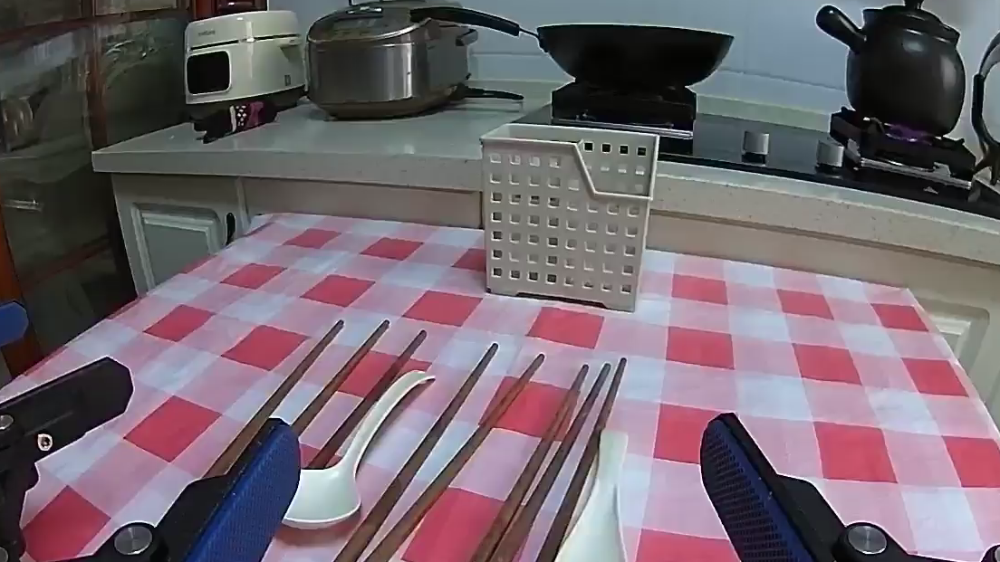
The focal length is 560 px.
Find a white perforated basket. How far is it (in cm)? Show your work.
Pixel: (565, 193)
Opposite edges: (483, 202), (647, 224)
Span in pixels = √((647 - 483)² + (224 - 202)²) = 165 px
Real span ≈ 14.3 cm
Distance = focal length · real span / span in pixels = 560 · 14.3 / 165 = 48.5 cm
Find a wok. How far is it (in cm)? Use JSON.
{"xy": [630, 58], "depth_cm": 72.5}
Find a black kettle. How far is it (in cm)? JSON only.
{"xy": [907, 71], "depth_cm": 61.5}
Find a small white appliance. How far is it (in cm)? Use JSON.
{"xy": [243, 54], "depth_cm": 96.8}
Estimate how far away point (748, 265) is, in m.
0.591
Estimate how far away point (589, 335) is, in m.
0.458
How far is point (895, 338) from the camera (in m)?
0.438
